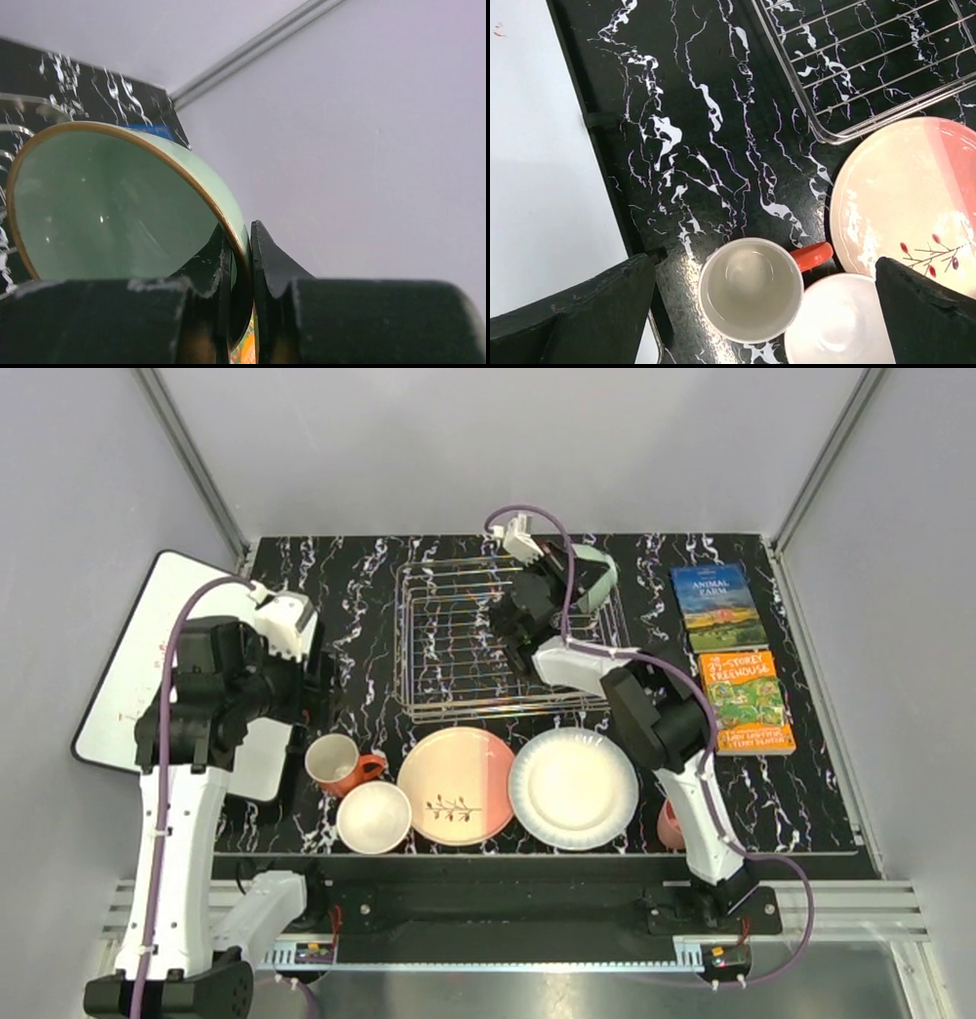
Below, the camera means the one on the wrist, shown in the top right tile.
<question>To grasp the orange-red mug located at (751,289), what opening width is needed?
a) 5.4 centimeters b) 7.7 centimeters</question>
<answer>b</answer>
